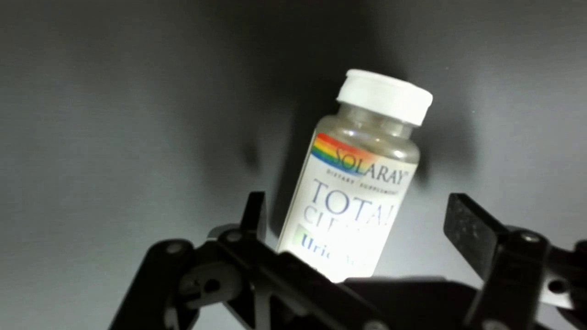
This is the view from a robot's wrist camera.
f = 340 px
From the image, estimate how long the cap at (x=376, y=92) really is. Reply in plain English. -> Measured end to end, the cap at (x=376, y=92) is approximately 4.0 cm.
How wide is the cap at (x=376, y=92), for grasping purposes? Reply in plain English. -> To fit around the cap at (x=376, y=92), the fingers should spread 1.6 cm.
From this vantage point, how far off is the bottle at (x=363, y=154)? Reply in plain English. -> From where the picture was taken, the bottle at (x=363, y=154) is about 14.9 cm away.
